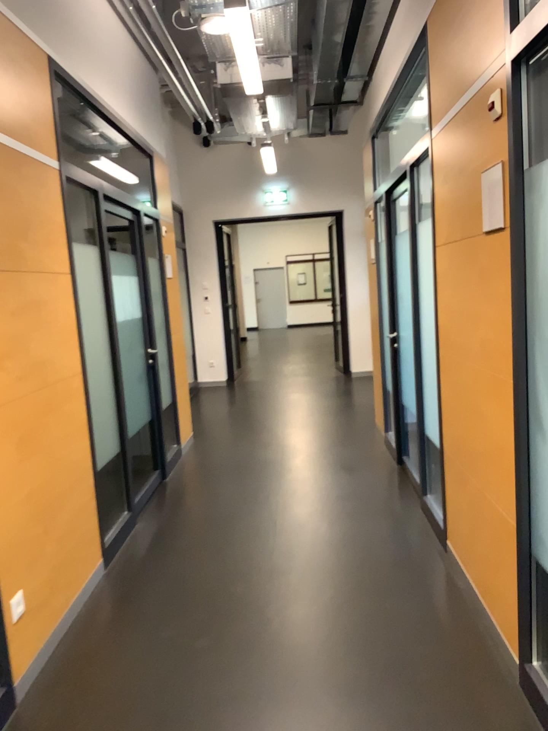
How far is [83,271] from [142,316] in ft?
4.32

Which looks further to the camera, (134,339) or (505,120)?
(134,339)

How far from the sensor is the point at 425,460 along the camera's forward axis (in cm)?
405

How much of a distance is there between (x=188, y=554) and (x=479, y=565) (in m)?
1.61

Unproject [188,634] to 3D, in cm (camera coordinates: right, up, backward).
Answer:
(-37, -115, -261)

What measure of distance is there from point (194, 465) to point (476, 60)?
3645 millimetres

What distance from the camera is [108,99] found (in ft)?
12.6

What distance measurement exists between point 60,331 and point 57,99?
3.80 ft

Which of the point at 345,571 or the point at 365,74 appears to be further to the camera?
the point at 365,74

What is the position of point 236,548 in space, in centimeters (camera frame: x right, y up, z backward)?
(-21, -103, -341)

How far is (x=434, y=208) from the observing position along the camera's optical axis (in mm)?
2971

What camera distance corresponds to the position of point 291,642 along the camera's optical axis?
2.49 meters

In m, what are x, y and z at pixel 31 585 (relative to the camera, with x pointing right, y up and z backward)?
(-0.96, -0.88, -2.42)

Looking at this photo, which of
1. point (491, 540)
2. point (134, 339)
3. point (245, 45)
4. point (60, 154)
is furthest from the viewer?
point (134, 339)

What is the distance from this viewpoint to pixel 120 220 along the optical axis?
13.2 feet

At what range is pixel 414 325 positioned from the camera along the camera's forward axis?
3.62m

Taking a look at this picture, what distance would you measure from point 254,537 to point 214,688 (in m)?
1.33

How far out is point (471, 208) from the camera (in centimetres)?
230

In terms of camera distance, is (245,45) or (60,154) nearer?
(60,154)

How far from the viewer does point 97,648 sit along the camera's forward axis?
255 centimetres

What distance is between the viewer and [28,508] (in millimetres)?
2436

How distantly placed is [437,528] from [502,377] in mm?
1662

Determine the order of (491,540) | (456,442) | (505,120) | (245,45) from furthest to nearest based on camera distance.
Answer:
(245,45)
(456,442)
(491,540)
(505,120)
